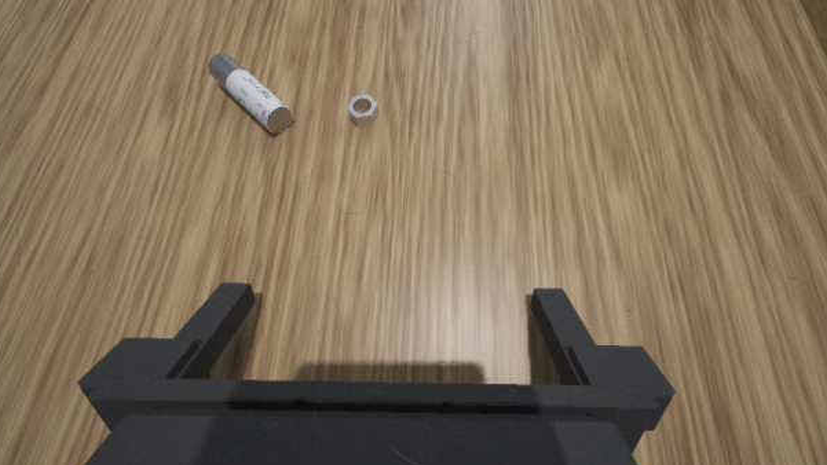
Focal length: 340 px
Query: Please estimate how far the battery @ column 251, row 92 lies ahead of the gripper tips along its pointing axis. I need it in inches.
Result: 2.7 in.
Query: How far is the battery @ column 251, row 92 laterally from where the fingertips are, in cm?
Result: Left: 7.0 cm.
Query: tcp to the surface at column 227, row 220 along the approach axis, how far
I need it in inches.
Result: 1.3 in.
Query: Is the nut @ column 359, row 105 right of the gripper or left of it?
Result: Left.
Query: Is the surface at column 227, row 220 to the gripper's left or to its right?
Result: Left.
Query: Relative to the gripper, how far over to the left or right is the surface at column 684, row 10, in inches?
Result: Right: 6.2 in.
